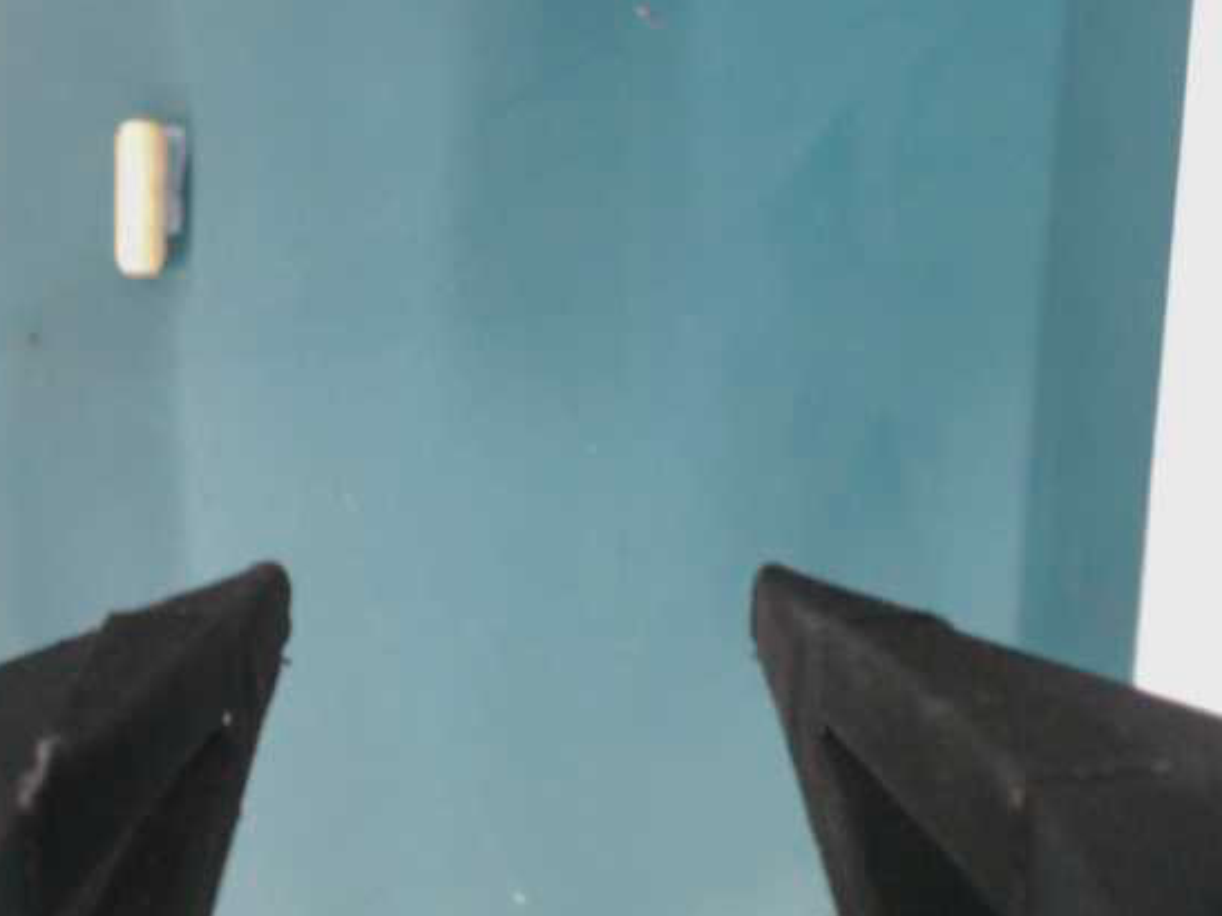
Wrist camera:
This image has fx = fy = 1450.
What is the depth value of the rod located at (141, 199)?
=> Roughly 23.1 centimetres
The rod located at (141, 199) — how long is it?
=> Roughly 2.5 centimetres
